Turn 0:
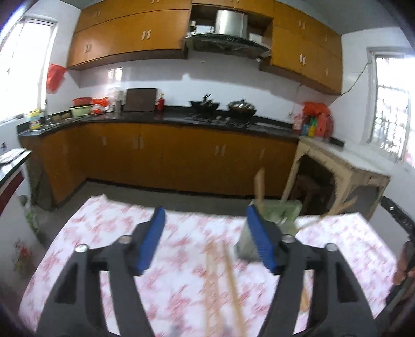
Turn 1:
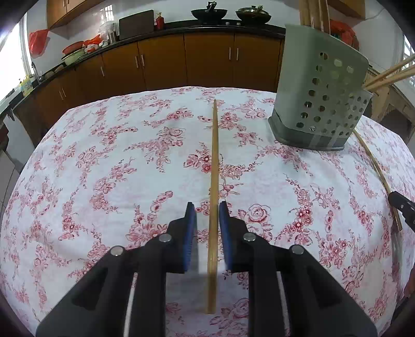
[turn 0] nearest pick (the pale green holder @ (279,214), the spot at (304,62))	pale green holder @ (279,214)
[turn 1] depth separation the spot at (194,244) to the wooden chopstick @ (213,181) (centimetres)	3.6
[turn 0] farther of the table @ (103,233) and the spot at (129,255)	table @ (103,233)
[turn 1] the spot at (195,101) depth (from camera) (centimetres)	24.9
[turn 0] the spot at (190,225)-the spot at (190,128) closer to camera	spot at (190,225)
